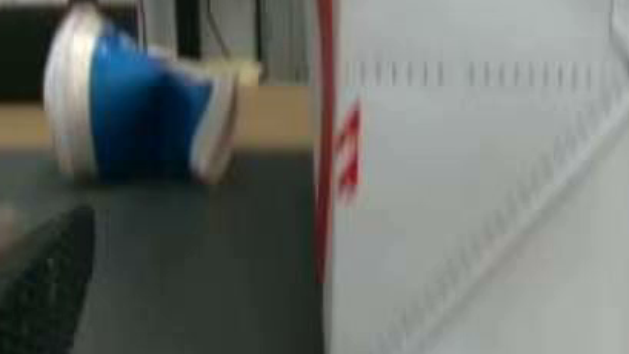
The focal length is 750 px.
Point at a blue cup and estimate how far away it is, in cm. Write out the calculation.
Location: (133, 99)
Endpoints: (44, 79), (238, 143)
Apparent size = sqrt((238 - 44)^2 + (143 - 79)^2) = 204 px
Actual size ≈ 12.9 cm
Depth = focal length * actual size / apparent size = 750 * 12.9 / 204 = 47.4 cm
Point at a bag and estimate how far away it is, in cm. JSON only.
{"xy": [548, 26], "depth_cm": 21.6}
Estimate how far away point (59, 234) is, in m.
0.109
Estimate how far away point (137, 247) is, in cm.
41.5
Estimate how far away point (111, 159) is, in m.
0.509
